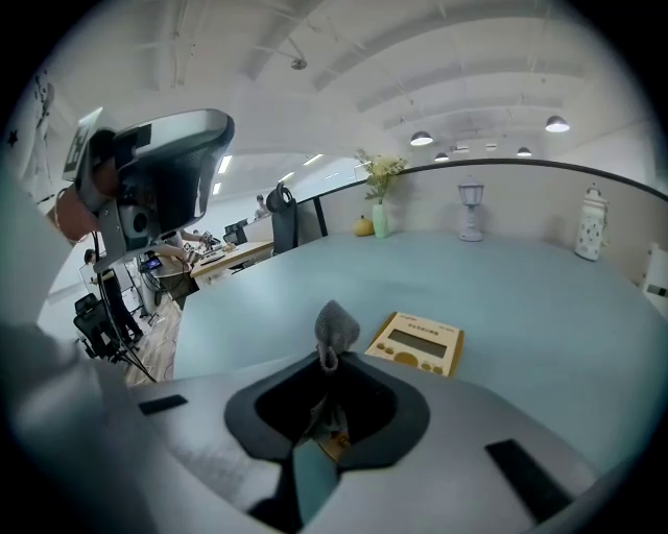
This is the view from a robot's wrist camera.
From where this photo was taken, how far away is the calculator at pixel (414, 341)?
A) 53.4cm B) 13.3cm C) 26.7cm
B)
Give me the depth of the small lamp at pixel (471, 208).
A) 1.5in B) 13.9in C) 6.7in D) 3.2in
B)
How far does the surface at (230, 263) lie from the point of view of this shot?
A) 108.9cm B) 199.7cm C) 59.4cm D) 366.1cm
A)
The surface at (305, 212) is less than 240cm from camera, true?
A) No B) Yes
B)
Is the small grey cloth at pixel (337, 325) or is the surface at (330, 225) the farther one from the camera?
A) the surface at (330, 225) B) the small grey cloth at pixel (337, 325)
A)
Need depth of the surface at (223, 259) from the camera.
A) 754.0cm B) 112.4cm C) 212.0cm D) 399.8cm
B)
